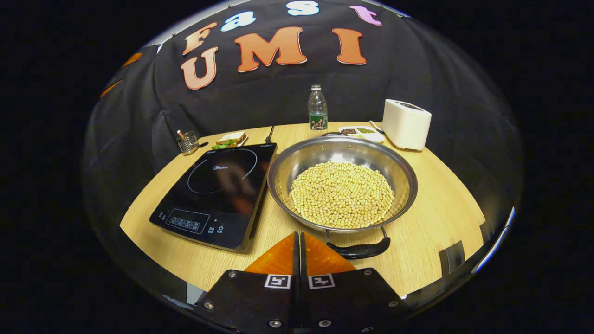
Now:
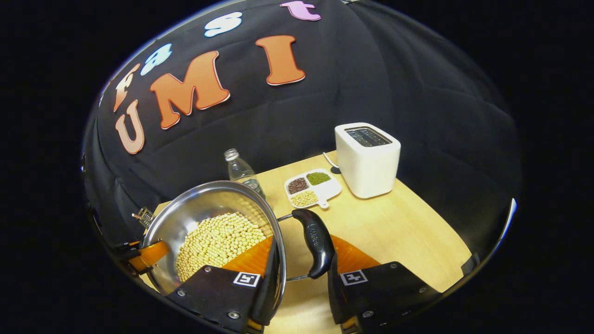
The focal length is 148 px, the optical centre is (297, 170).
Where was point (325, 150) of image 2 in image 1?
[370, 119]
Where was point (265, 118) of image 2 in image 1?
[330, 83]
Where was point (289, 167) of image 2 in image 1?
[340, 123]
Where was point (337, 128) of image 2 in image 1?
[387, 99]
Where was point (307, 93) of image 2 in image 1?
[366, 74]
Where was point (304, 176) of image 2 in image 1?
[354, 128]
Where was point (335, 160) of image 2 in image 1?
[379, 126]
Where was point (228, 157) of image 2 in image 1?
[312, 88]
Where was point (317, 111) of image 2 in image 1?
[371, 89]
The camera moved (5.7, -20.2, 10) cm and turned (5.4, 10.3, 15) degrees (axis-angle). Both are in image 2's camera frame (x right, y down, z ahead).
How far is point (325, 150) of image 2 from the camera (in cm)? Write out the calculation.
In image 1: (370, 119)
Lens distortion: too large to triangulate
Depth ≈ 71.9 cm
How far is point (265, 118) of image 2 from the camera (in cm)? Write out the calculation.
In image 1: (330, 83)
Lens distortion: too large to triangulate
Depth ≈ 57.3 cm
